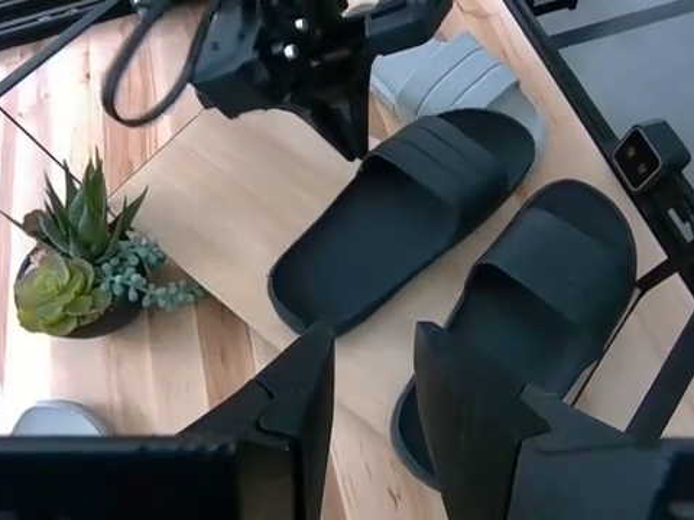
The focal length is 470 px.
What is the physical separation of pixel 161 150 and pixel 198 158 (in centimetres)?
4.0

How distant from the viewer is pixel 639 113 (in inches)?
54.96

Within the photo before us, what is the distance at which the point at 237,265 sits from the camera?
15.03 inches

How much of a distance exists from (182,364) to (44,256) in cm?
14.1

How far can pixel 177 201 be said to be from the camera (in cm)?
41.3

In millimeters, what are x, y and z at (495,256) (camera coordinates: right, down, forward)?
(94, -2, 299)

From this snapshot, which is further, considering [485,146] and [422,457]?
[485,146]

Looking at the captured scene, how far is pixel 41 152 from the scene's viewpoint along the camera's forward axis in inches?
20.21

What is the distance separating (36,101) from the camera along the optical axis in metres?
0.547

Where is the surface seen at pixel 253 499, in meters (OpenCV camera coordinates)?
(-0.007, 0.019, 0.037)

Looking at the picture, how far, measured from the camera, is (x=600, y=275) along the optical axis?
29.0 cm

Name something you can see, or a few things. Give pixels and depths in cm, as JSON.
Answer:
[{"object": "light-wood shelf plank", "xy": [223, 204], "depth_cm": 40.7}]

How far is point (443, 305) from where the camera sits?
350 mm

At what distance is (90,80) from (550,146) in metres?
0.524

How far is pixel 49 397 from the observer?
39.6 cm

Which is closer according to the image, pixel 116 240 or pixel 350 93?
pixel 350 93

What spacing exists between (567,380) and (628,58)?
158.4 cm

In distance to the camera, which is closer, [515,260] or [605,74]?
[515,260]
